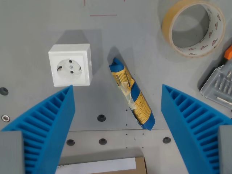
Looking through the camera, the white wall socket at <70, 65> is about 37.0 centimetres away.
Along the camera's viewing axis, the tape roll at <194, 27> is 37.9 centimetres out.
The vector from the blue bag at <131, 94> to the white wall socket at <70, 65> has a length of 11.9 centimetres.
